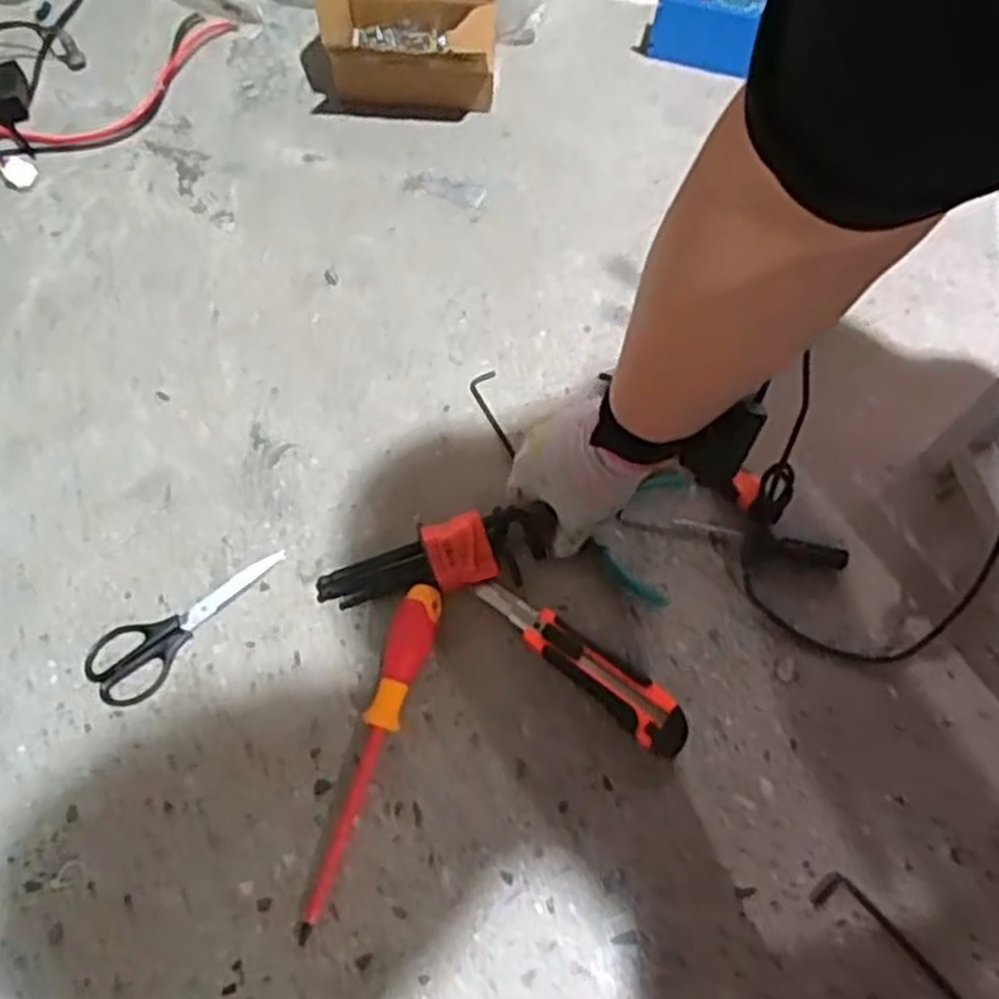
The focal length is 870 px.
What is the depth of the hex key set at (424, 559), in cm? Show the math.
Edge pixels: (318, 579), (550, 547)
True span parallel to the image plane: about 18.5 cm
Span in the image = sqrt((550 - 318)^2 + (579 - 547)^2) = 234 px
Depth = focal length * true span / span in the image = 870 * 18.5 / 234 = 68.8 cm
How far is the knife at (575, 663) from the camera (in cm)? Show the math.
Edge pixels: (492, 582), (682, 749)
True span parallel to the image plane: about 19.3 cm
Span in the image = sqrt((682 - 492)^2 + (749 - 582)^2) = 253 px
Depth = focal length * true span / span in the image = 870 * 19.3 / 253 = 66.4 cm
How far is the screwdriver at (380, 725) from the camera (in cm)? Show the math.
Edge pixels: (412, 587), (303, 943)
True span parallel to the image plane: about 26.8 cm
Span in the image = sqrt((412 - 303)^2 + (943 - 587)^2) = 372 px
Depth = focal length * true span / span in the image = 870 * 26.8 / 372 = 62.7 cm
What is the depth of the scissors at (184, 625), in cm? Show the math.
Edge pixels: (120, 708), (277, 551)
True span parallel to the image plane: about 17.2 cm
Span in the image = sqrt((277 - 120)^2 + (708 - 551)^2) = 222 px
Depth = focal length * true span / span in the image = 870 * 17.2 / 222 = 67.4 cm
